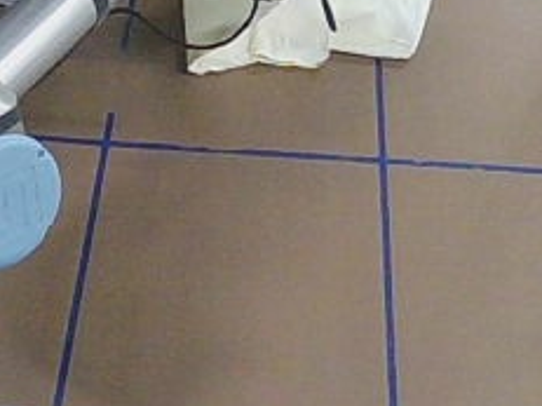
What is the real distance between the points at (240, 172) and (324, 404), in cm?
35.0
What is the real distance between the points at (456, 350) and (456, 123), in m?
0.364
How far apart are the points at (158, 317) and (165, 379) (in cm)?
8.0
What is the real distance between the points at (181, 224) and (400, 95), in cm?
39.7
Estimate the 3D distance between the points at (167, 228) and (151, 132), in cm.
16.7
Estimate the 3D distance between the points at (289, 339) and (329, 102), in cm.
39.0
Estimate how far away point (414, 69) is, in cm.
133.2
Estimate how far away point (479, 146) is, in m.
1.247
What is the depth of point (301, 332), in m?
1.085
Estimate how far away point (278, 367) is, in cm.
105.7
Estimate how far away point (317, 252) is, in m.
1.147
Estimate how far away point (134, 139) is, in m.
1.256
